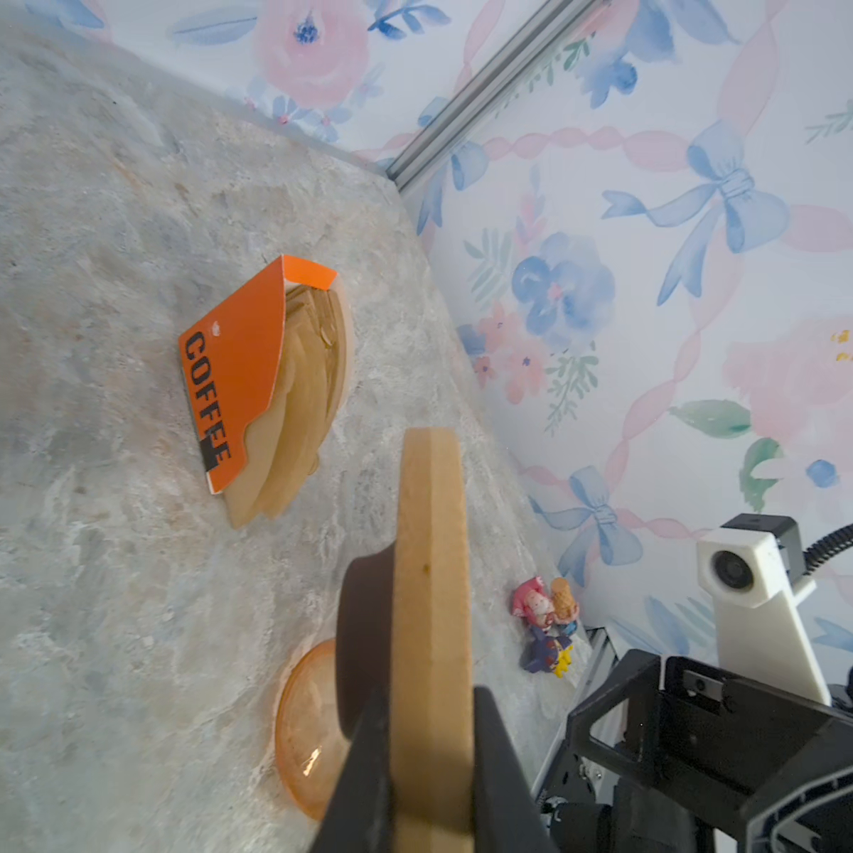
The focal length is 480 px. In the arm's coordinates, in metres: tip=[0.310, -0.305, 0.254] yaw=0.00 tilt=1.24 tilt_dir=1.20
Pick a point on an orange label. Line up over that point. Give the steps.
Orange label: pixel (233, 342)
Where the gripper would land: (60, 768)
Error right in the picture: about -0.003 m
Error up in the picture: about 0.219 m
Picture right, in the arm's axes = (cos(yaw), sin(yaw)) = (cos(0.00), sin(0.00)) = (1.000, 0.000)
Picture up, in the arm's axes = (-sin(yaw), cos(yaw)) = (0.000, 1.000)
Move = error right * picture right + error up * picture up = -0.003 * (1.000, 0.000) + 0.219 * (0.000, 1.000) = (-0.003, 0.219) m
Goal = tip + move = (0.310, -0.305) + (-0.003, 0.219) = (0.307, -0.086) m
Distance to move = sqrt((-0.003)^2 + 0.219^2) = 0.219 m
Lined up before the move (within 0.02 m)? 0.219 >= 0.02, so no
